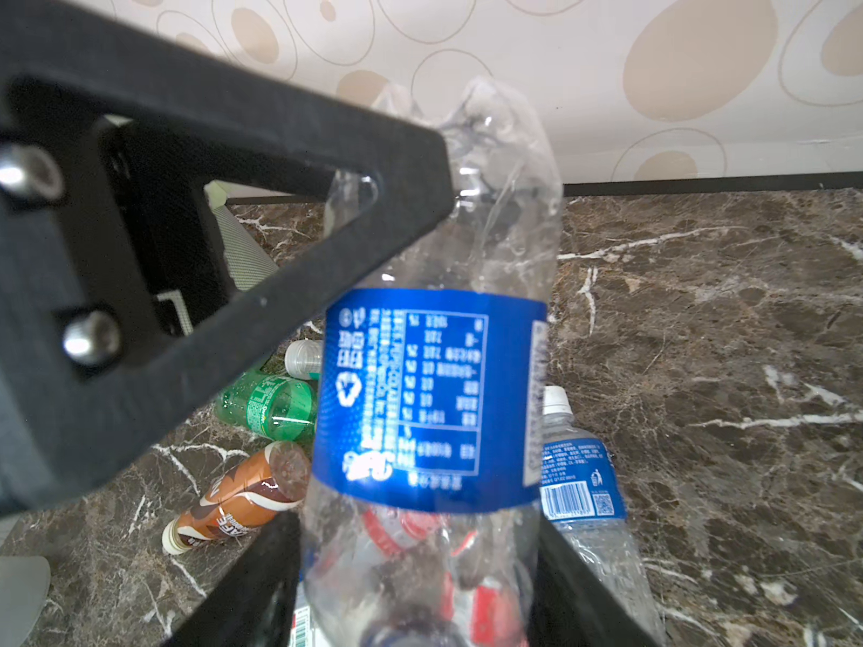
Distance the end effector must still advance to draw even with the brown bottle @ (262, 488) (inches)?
6 in from the fingertips.
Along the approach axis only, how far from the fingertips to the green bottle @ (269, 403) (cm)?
Roughly 22 cm.
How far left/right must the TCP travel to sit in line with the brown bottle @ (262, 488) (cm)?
13 cm left, approximately.
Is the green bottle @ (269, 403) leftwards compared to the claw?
Yes.
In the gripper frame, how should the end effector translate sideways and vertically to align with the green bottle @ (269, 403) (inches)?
It's 5 in left and 5 in down in the gripper's frame.
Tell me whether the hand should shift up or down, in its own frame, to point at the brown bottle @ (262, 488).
In the gripper's own frame, the vertical direction toward the brown bottle @ (262, 488) is down.
